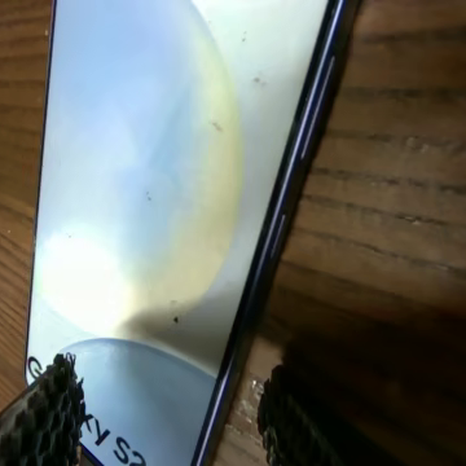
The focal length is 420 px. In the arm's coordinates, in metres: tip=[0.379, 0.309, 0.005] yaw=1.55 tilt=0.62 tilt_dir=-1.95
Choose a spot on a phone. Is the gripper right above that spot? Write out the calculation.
Phone: at (192, 82)
Spot straight below the gripper: (204, 367)
Gap right in the image ≈ -0.004 m
Gap up in the image ≈ 0.067 m
Image right, in the arm's axes = (cos(yaw), sin(yaw)) = (cos(1.55), sin(1.55)) = (0.021, 1.000)
Image up, in the arm's axes = (-sin(yaw), cos(yaw)) = (-1.000, 0.021)
Move = gap right × image right + gap up × image up = -0.004 × (0.021, 1.000) + 0.067 × (-1.000, 0.021) = (-0.067, -0.003) m
Target = tip + move = (0.379, 0.309) + (-0.067, -0.003) = (0.312, 0.306) m
Length of the move = √((-0.067)² + (-0.003)²) = 0.067 m
Lined up (within 0.02 m)? 0.067 ≥ 0.02, so no
